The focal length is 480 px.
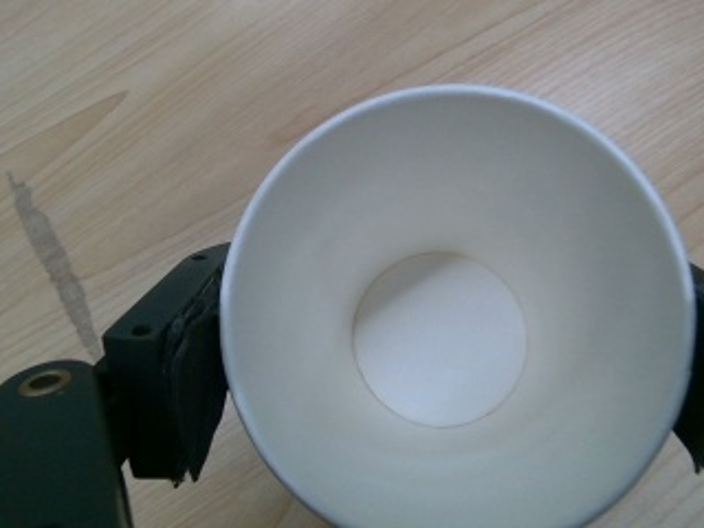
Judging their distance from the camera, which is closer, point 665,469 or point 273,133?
point 665,469

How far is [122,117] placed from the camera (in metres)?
0.184

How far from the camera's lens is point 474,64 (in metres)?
0.169

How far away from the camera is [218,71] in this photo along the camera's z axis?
0.599 feet

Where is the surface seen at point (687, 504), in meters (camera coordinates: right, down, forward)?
(0.095, 0.068, 0.129)

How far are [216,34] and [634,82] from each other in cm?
15.5

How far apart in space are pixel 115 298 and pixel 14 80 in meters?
0.103

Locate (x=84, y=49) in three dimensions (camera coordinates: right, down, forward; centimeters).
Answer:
(-10.5, -8.5, 19.3)

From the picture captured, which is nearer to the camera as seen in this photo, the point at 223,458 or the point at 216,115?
the point at 223,458

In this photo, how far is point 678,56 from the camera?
0.159 m

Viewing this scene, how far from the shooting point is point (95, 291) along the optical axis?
169mm

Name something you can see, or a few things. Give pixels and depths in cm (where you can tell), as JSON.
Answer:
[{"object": "grey stain", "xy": [51, 258], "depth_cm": 17.4}, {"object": "single white paper cup", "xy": [438, 331]}]

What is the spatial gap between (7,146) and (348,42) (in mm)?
135

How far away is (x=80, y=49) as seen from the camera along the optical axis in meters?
0.193

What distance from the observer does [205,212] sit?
0.170m

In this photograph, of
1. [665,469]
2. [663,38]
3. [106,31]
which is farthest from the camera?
[106,31]

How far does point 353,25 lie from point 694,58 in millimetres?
122

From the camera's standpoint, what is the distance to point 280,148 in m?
0.172
